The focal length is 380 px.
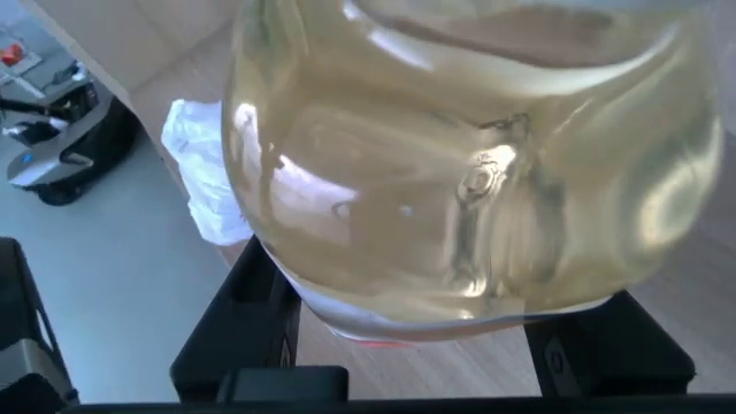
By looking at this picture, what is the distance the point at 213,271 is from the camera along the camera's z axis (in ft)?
4.33

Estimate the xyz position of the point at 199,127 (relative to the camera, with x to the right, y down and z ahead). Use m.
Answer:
(-0.182, -0.081, 0.398)

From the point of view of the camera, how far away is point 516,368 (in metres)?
0.32

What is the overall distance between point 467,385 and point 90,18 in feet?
2.59

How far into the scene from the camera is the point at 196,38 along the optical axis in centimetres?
73.5

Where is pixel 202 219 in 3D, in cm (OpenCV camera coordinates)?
(-19.3, 1.9, 43.1)

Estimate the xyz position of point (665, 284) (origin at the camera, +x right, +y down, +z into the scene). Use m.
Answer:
(0.262, 0.073, 0.329)

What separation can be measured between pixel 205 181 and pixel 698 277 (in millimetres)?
485

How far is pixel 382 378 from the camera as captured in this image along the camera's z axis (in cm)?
33.6

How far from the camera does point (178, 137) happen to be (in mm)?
412

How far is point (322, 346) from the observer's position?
355 mm

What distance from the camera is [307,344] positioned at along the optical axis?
35.9cm

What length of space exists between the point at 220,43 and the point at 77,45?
0.23 meters

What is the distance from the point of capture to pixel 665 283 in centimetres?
33.0

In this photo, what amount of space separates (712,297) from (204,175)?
0.49 m

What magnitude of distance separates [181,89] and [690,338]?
78.9 centimetres

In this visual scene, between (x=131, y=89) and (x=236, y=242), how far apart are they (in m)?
0.50

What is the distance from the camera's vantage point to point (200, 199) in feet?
1.37
